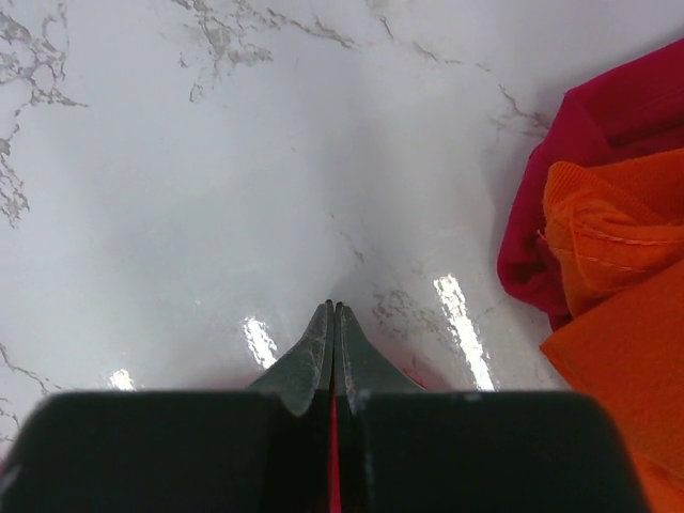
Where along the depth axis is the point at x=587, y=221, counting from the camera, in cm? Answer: Close to 9.7 centimeters.
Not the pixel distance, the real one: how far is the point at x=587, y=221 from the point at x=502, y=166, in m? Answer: Roughly 0.050 meters.
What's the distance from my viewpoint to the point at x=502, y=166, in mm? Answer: It's 142 millimeters away.
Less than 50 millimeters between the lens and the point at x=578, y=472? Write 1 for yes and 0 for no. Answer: 1
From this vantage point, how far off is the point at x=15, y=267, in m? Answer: Around 0.165 meters.
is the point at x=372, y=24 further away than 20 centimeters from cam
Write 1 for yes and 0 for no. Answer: 0
